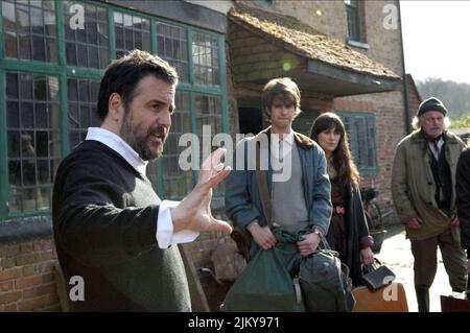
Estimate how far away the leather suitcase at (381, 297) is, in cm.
350.6
